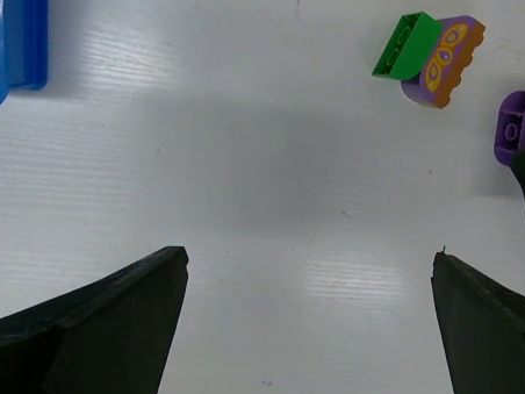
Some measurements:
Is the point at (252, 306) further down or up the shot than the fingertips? down
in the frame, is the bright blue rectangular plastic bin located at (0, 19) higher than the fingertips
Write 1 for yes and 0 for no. 1
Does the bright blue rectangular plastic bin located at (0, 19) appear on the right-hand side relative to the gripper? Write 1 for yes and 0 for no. 0
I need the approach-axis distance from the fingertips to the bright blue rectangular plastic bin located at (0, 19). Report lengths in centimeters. 10.3
